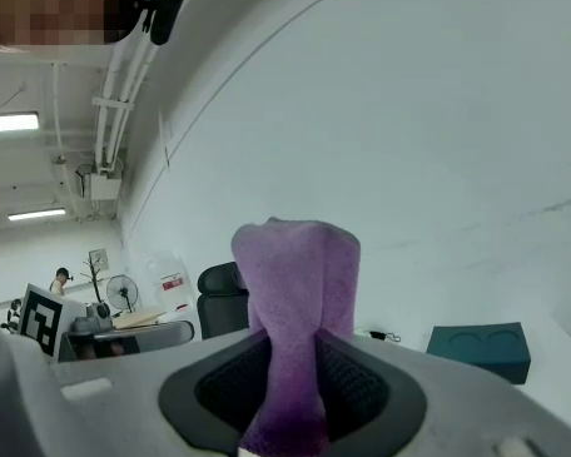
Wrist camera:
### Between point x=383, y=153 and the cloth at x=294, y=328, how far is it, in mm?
That's roughly 603 millimetres.

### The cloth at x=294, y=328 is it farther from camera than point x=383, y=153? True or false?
false

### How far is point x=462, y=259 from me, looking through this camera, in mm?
404 millimetres.

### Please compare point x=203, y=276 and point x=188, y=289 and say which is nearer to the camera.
Closer: point x=203, y=276

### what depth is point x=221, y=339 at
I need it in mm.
It's roughly 85 millimetres from the lens.

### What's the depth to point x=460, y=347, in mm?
I'd say 288 millimetres.

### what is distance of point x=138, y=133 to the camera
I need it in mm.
Around 2239 millimetres.

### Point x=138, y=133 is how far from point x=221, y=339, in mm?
Roughly 3358 millimetres in a straight line.

